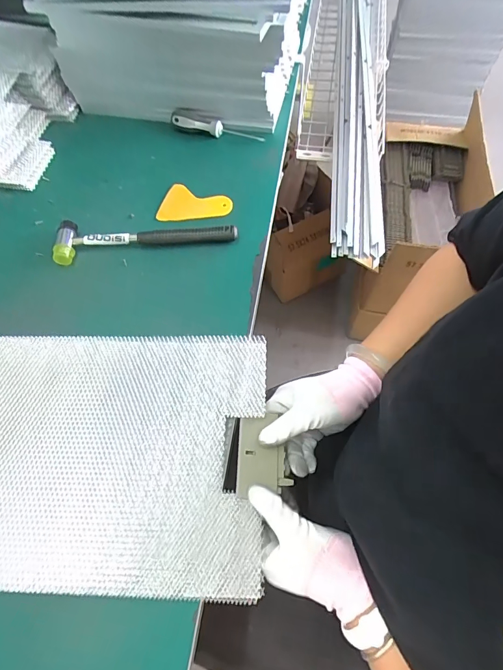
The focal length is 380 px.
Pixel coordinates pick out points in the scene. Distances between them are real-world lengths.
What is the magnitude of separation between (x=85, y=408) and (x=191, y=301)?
0.209 metres

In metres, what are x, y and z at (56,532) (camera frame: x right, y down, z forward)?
(-0.186, 0.188, 0.357)

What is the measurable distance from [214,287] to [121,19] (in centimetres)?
36.0

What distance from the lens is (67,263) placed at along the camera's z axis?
0.503m

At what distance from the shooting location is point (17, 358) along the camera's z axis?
17.05 inches

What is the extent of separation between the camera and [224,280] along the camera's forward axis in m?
0.532

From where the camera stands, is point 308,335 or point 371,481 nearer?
point 371,481

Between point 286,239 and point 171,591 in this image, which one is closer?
point 171,591

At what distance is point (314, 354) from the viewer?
1206 mm

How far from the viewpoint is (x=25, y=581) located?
333 millimetres

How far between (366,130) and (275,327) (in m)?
0.673

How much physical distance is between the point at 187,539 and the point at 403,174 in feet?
3.521

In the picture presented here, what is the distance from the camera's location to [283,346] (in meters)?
1.239

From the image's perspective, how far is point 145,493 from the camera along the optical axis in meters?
0.370

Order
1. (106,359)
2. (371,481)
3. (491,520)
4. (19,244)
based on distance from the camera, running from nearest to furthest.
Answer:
(491,520), (371,481), (106,359), (19,244)

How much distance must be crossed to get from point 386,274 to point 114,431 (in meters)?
0.720

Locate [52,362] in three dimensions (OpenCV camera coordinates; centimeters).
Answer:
(-22.8, 3.2, 43.0)

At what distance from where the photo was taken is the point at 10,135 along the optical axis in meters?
0.562

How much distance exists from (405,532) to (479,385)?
11.0cm

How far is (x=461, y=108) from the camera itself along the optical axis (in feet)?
4.594

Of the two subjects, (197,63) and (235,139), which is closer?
(197,63)

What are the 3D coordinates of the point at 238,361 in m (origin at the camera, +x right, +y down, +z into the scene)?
(-0.015, 0.029, 0.419)

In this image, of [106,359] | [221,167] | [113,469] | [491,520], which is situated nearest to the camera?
[491,520]
